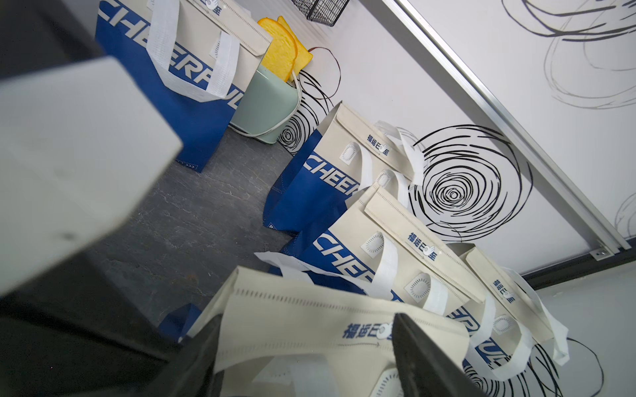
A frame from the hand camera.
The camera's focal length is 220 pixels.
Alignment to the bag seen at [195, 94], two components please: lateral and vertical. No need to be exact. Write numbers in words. left by sixteen centimetres, then up by seven centimetres
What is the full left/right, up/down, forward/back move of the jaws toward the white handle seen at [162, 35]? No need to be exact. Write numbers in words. left by eighteen centimetres, then up by thirteen centimetres, then forward by twenty-five centimetres
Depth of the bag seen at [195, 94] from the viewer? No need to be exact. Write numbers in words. thirty centimetres
